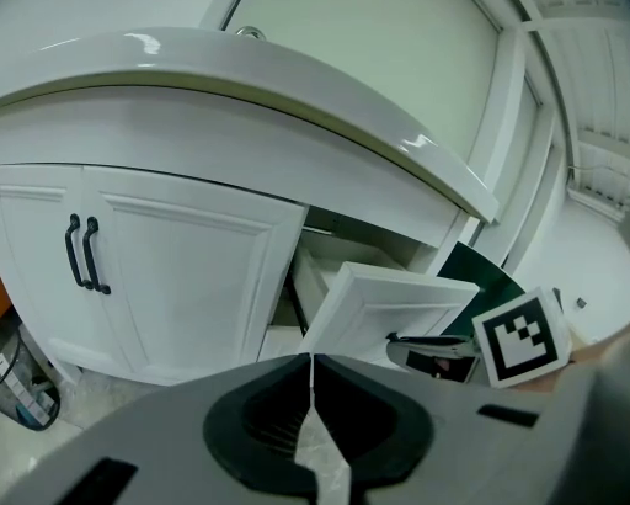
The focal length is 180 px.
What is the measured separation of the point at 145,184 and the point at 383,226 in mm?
329

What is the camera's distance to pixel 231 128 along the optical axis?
17.0cm

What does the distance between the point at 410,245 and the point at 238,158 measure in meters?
0.39

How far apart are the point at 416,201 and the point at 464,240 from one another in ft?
4.18

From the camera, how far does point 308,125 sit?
7.49 inches

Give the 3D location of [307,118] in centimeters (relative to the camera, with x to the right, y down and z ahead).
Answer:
(-0.8, -14.8, 18.3)

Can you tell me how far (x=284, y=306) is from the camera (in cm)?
35.4

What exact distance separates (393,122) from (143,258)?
1.160 feet

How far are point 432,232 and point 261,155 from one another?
0.32 meters

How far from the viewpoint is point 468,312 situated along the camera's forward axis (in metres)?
0.64

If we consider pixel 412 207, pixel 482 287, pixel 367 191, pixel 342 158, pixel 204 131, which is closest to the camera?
pixel 204 131

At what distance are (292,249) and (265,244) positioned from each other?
0.128 feet

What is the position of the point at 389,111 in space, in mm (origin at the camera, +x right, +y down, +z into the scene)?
(81, -154, 170)

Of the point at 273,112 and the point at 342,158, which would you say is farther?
the point at 342,158

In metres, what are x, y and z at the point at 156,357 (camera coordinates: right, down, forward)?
(-0.335, 0.219, 0.284)

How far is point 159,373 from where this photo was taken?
308mm

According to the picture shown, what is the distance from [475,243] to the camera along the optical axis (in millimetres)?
1720

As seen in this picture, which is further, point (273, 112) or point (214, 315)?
point (214, 315)

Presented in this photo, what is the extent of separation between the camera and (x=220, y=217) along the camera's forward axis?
211 mm

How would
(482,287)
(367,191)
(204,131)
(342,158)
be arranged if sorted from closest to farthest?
(204,131) → (342,158) → (367,191) → (482,287)

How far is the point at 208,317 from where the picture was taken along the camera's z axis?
273mm

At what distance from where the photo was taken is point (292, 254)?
26.6 centimetres

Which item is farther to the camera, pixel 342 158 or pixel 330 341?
pixel 342 158
